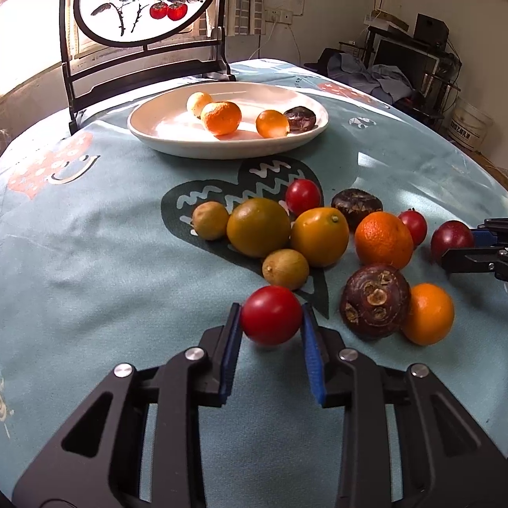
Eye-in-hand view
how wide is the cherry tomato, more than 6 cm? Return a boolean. False
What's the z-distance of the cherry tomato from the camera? 10.4 cm.
